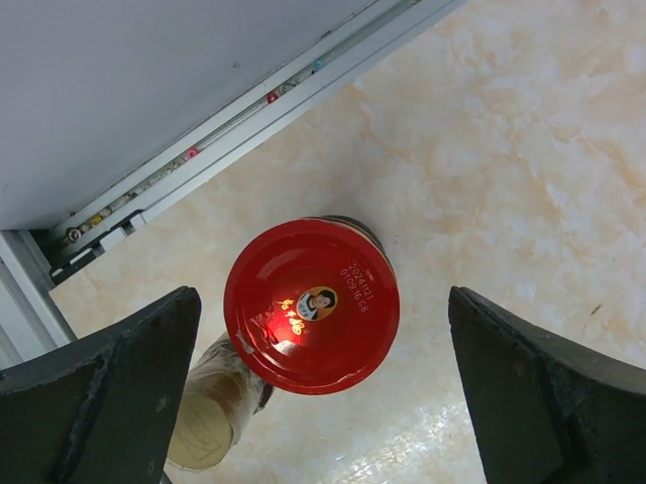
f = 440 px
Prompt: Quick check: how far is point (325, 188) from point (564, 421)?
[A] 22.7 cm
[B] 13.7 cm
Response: [A]

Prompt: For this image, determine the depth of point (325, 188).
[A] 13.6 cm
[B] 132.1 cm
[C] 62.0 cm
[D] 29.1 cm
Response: [D]

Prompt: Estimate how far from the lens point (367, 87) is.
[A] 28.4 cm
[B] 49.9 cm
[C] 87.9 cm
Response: [A]

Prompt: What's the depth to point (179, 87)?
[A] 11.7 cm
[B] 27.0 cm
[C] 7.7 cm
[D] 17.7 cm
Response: [B]

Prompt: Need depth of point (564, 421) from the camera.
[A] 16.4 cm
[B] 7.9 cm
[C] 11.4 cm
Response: [B]

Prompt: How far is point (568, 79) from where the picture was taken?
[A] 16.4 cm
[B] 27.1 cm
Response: [B]

